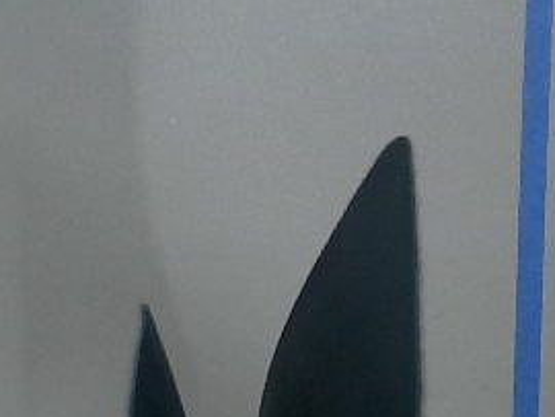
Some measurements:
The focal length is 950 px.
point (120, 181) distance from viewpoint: 358 mm.
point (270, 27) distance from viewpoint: 363 mm.
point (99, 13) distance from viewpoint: 356 mm.
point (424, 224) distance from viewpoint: 369 mm.
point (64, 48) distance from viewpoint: 355 mm.
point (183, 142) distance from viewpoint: 360 mm.
